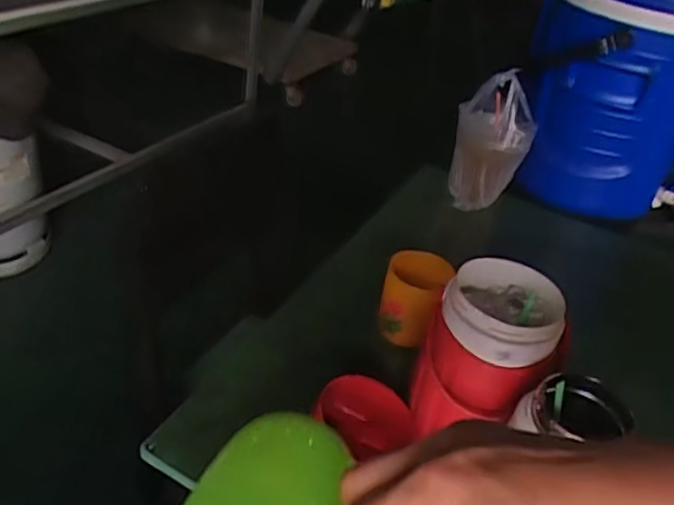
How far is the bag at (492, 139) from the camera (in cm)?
104.9
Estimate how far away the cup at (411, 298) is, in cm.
79.5
